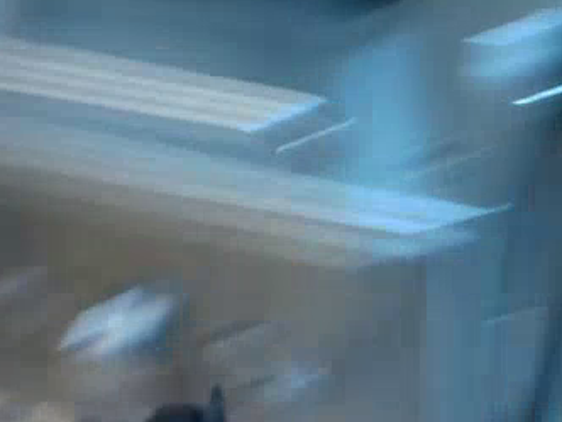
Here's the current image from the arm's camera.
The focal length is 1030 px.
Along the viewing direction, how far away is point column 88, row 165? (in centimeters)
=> Maybe 43.3 centimeters.
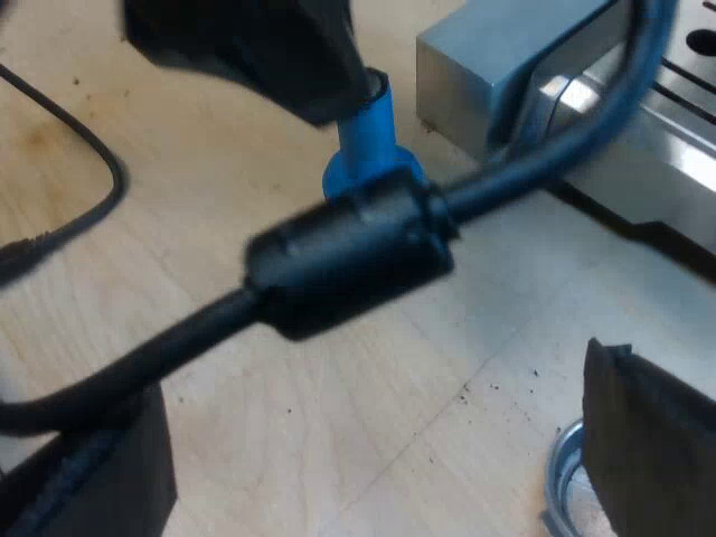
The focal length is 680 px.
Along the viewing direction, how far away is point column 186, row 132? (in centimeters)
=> Maybe 38.5 centimeters.
